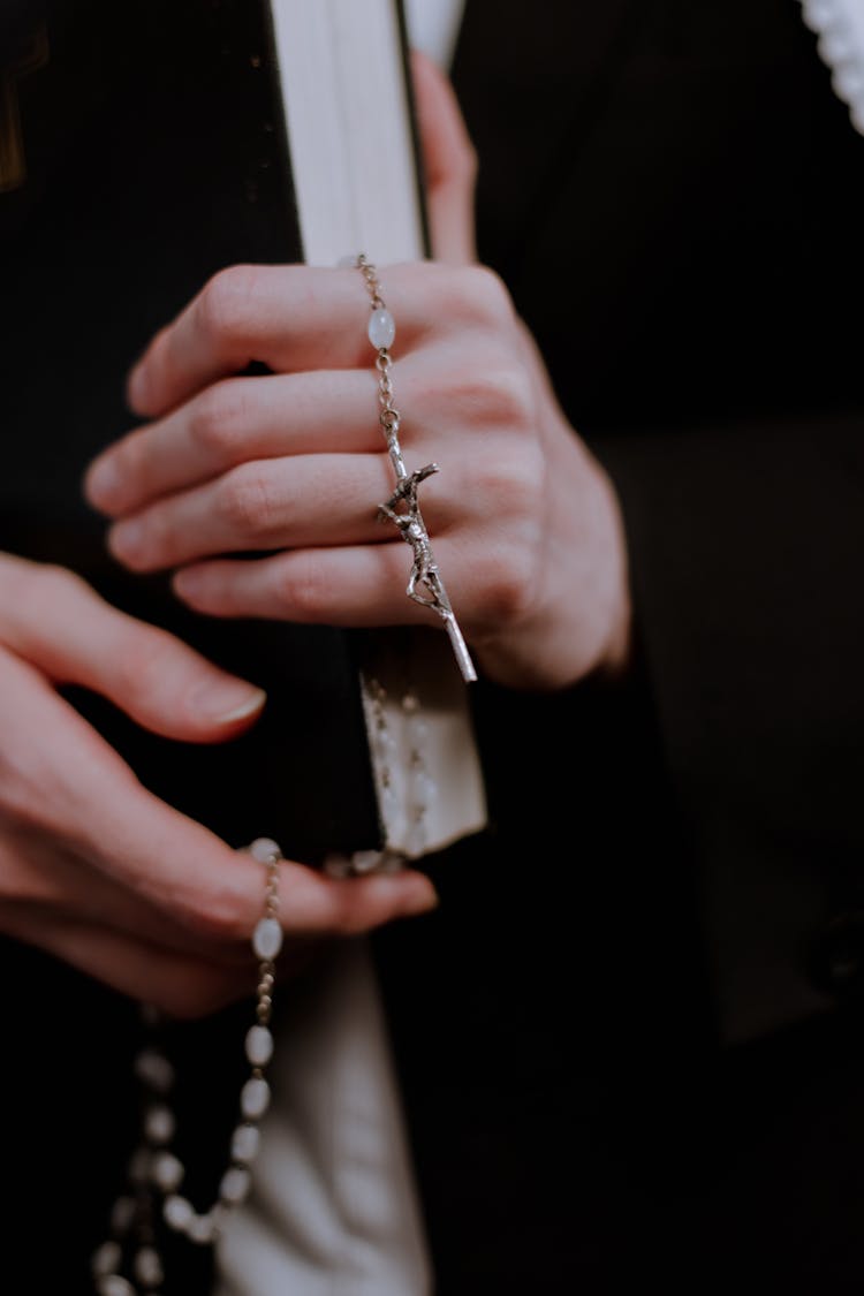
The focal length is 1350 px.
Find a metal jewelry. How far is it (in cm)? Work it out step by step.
Position in the image: (408, 483)
Edge pixels: (362, 252), (462, 676)
Apparent span = sqrt((462 - 362)**2 + (676 - 252)**2) = 436 px
True span ~ 9.3 cm
Distance from the camera = focal length * true span / apparent span = 1350 * 9.3 / 436 = 28.8 cm
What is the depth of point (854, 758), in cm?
39.0
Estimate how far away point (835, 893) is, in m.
0.389
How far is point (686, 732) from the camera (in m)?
0.377
